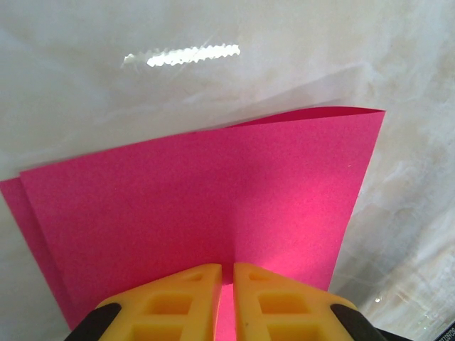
What depth would a depth sensor at the camera report for the paper at column 261, row 195 (mm)? Tell me briefly.
=> 85 mm from the camera.
gripper axis vs the paper at column 261, row 195: inside 20 mm? Reply YES or NO.
=> NO.
